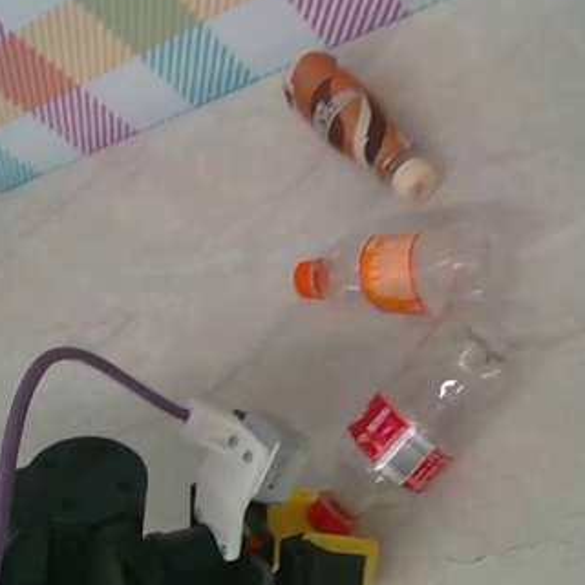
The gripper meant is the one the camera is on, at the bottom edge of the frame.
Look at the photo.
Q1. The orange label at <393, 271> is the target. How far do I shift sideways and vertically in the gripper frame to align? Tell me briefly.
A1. Move 5.7 cm to the right and 12.4 cm down.

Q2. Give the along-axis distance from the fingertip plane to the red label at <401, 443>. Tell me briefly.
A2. 27.4 cm forward.

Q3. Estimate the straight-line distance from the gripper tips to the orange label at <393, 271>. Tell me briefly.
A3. roughly 39.1 cm

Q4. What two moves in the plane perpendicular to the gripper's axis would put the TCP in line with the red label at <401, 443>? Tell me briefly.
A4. Move 5.5 cm to the right and 19.3 cm down.

